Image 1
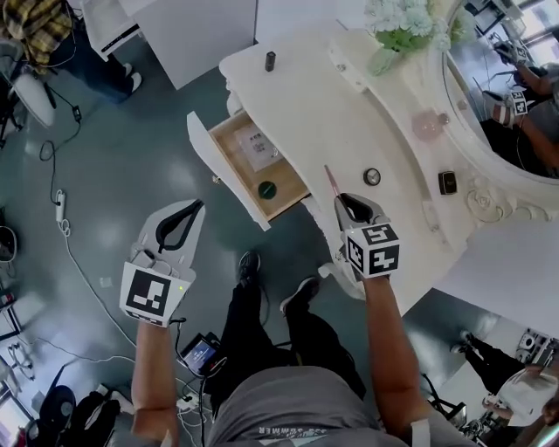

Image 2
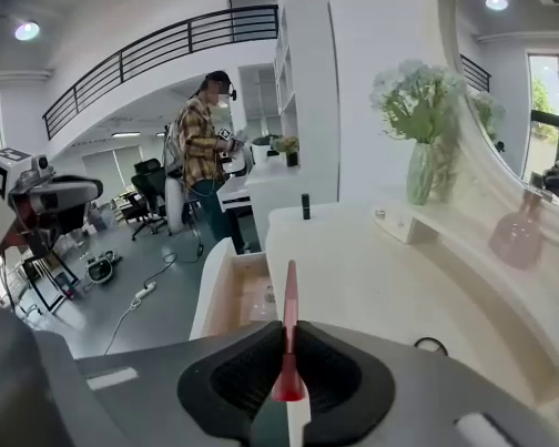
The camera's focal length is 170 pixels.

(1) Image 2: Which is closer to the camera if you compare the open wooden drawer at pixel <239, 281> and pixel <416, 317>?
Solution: pixel <416, 317>
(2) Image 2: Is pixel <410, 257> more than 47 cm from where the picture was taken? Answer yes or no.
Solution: No
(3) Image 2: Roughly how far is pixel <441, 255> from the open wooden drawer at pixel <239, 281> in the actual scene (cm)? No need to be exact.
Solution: 52
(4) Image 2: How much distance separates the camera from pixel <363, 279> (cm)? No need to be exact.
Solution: 26
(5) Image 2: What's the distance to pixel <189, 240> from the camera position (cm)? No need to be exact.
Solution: 209
